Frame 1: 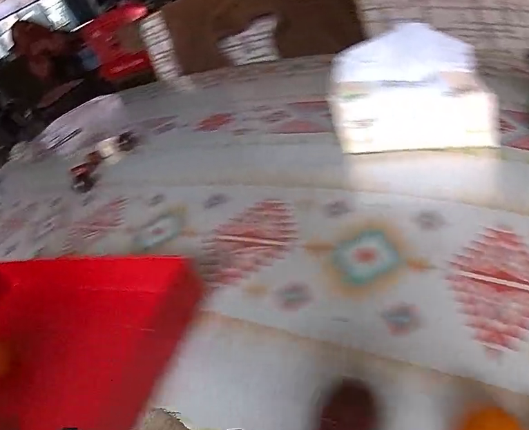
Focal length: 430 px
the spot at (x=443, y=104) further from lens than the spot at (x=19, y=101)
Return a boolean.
False
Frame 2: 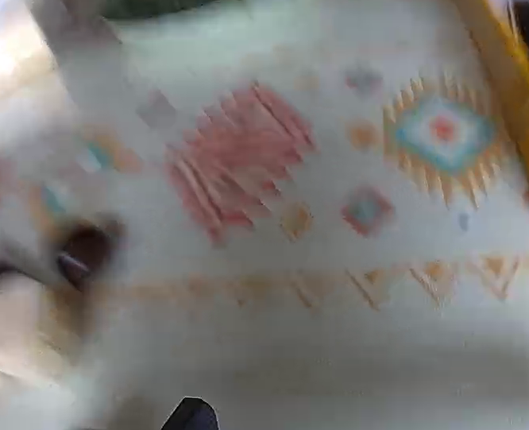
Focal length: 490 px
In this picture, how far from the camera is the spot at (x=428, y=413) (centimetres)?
12.6 centimetres
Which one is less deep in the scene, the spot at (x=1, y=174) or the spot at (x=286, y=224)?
The spot at (x=286, y=224)
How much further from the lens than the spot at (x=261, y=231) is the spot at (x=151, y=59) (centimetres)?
12.1 centimetres
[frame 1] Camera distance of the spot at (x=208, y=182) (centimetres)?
41.0 centimetres
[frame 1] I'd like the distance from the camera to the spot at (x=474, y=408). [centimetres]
17.4 centimetres
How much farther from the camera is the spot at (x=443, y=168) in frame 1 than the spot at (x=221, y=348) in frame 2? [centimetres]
17.3 centimetres
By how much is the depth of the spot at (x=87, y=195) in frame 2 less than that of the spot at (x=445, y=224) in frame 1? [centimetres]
5.0 centimetres
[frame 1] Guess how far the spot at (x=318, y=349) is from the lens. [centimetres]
22.6 centimetres
